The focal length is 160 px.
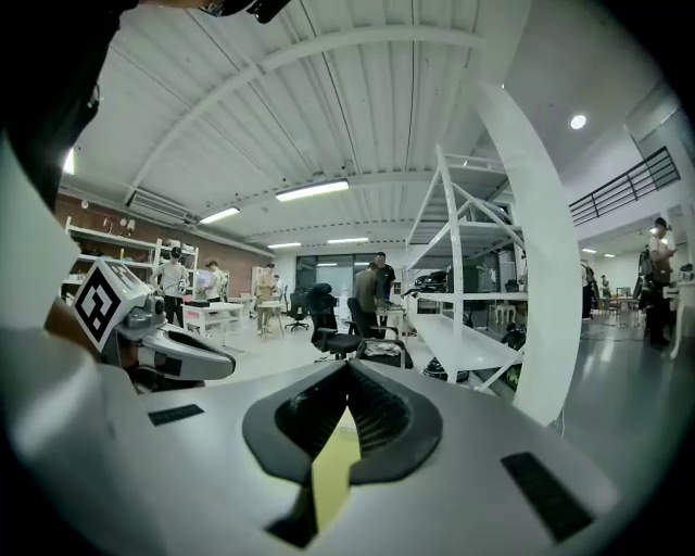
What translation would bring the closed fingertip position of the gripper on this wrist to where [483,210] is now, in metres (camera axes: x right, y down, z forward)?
(0.795, -0.460, 0.651)

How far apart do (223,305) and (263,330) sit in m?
1.347

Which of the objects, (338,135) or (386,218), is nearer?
(338,135)

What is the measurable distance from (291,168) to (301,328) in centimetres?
376.7

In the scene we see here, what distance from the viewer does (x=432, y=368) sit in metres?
1.385

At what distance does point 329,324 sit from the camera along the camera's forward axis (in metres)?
2.138

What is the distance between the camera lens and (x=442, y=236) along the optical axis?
0.978 meters

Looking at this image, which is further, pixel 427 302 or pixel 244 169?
pixel 427 302

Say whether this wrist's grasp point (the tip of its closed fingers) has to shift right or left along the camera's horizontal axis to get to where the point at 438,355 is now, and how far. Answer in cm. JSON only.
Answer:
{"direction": "right", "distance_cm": 62.8}

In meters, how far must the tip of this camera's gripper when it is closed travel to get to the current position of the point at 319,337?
1.920

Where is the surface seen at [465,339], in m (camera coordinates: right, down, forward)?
(1.026, 0.525, 1.224)

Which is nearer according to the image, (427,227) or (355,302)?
(355,302)

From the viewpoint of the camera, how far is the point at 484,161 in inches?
29.73

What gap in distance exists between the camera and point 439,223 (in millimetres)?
1758

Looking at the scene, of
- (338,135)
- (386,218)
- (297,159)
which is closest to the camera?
(338,135)

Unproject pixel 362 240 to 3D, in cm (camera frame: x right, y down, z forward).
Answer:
(38.7, -113.0, 463.7)

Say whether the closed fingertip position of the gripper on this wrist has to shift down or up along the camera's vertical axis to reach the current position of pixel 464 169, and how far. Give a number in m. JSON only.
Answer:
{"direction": "up", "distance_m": 0.788}

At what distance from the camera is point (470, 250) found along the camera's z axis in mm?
1336

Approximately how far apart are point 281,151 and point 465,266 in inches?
99.97

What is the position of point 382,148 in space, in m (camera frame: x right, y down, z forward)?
(0.448, -1.731, 1.800)

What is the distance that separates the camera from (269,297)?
3583mm

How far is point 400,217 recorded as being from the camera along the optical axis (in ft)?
12.931

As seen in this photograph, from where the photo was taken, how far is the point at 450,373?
0.762 meters

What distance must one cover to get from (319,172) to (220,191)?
2253 mm

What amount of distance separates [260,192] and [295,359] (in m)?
3.089

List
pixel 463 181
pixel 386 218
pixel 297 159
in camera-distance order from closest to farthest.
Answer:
pixel 463 181 < pixel 297 159 < pixel 386 218

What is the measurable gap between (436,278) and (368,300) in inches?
34.50
